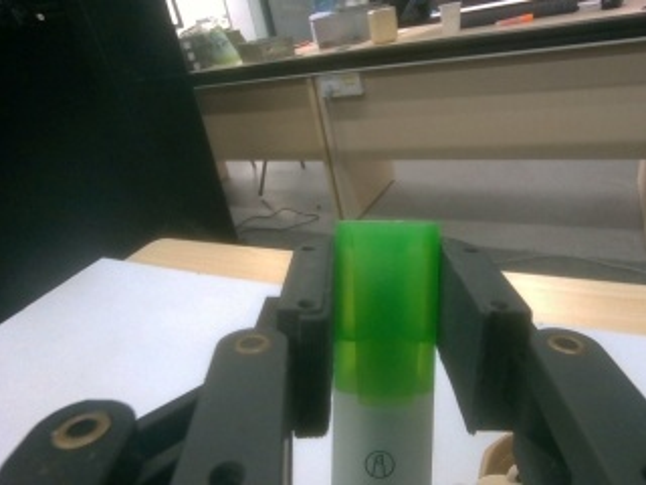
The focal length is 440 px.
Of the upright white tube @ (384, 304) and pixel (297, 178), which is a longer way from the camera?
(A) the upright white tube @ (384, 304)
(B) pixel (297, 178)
(B)
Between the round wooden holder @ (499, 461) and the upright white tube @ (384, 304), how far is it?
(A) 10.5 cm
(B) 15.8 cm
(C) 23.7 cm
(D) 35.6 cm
(C)
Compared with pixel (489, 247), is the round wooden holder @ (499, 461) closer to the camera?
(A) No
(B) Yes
(B)
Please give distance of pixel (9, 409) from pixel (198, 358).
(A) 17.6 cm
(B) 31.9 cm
(A)
